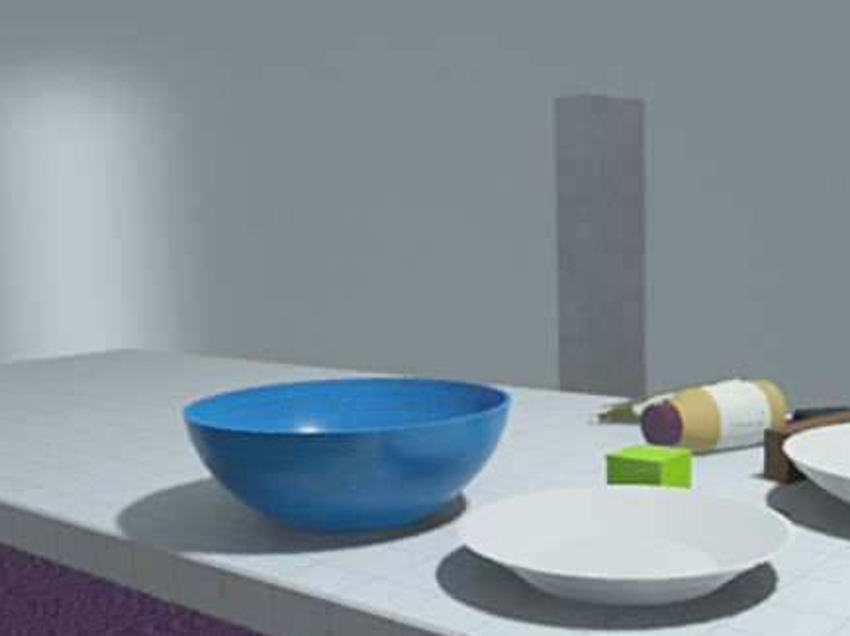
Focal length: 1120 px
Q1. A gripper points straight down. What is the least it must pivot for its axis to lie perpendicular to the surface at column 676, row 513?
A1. 32°

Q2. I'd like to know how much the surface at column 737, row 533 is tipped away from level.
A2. 32°

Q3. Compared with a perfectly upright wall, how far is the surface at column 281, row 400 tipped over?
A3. 14°

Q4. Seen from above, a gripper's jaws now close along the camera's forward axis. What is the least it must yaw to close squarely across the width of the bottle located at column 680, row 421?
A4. 26°

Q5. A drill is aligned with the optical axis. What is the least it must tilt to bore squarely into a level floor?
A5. 85°

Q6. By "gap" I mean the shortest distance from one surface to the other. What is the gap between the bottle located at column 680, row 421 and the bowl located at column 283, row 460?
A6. 14 cm

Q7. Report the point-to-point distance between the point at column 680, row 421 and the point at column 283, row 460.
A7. 31 cm

